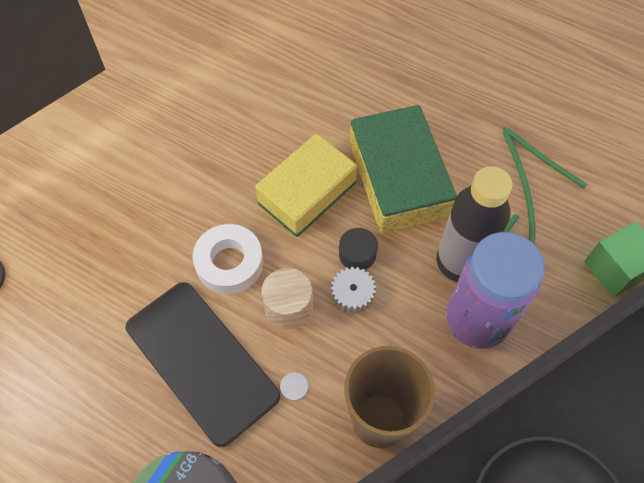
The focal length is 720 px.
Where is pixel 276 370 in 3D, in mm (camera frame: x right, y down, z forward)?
(-40, 115, 638)

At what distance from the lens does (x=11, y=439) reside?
24.02 inches

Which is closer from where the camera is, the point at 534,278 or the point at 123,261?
the point at 534,278

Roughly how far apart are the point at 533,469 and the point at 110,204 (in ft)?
1.518

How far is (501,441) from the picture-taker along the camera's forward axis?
1.993 ft

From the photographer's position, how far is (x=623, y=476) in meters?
0.595

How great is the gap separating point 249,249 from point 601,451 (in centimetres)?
35.4

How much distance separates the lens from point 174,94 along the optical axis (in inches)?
30.53

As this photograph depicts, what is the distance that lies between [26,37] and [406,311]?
15.91 inches

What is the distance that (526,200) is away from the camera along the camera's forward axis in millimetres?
714

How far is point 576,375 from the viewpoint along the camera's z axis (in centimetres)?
63.3

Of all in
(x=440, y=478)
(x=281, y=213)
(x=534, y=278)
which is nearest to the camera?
(x=534, y=278)

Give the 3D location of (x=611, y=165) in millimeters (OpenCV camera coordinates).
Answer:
(297, -78, 736)

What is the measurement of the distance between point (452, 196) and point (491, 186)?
0.113m

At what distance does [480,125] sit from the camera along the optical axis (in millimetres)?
758

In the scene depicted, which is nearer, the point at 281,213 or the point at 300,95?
the point at 281,213

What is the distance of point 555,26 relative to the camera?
0.820m

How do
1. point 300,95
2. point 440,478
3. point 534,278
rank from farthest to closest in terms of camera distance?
point 300,95 → point 440,478 → point 534,278

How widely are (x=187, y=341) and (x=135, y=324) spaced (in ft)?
0.169

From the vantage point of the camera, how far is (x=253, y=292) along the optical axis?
67.2cm

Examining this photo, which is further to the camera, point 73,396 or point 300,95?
point 300,95

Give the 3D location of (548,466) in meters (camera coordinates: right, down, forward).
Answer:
(0.187, 0.185, 0.591)

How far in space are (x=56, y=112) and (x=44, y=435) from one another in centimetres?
34.2
